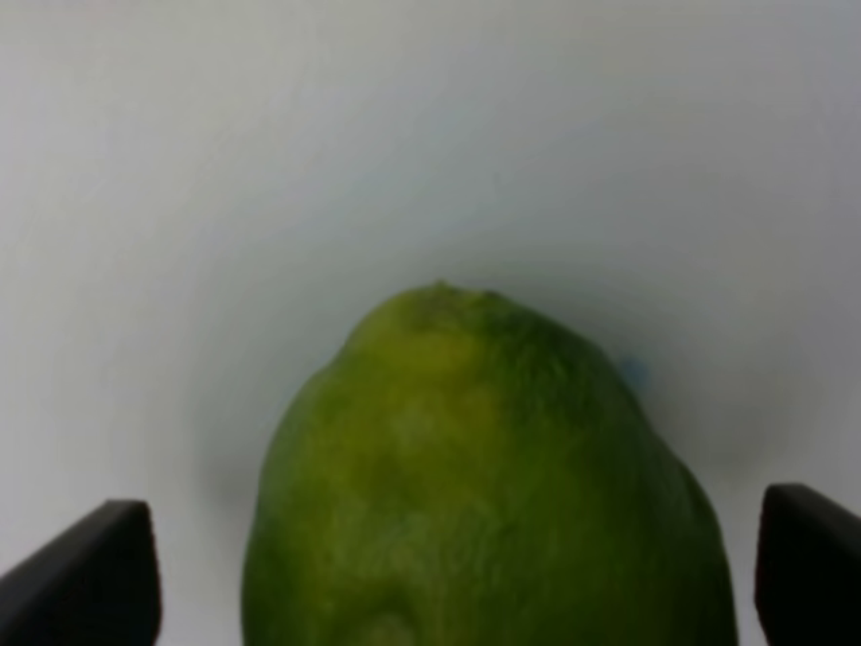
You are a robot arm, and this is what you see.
I need to point straight at the lime at x=484, y=470. How much left/right, how much up/down?
[1] right: 0.1 centimeters, then up: 2.7 centimeters [2] right: 0.1 centimeters, then down: 2.7 centimeters
1
How far into the scene is the lime at x=484, y=470, counting from the camera?
[1] 8.7 centimeters [2] 35.8 centimeters [3] 4.3 centimeters [4] 17.6 centimeters
1
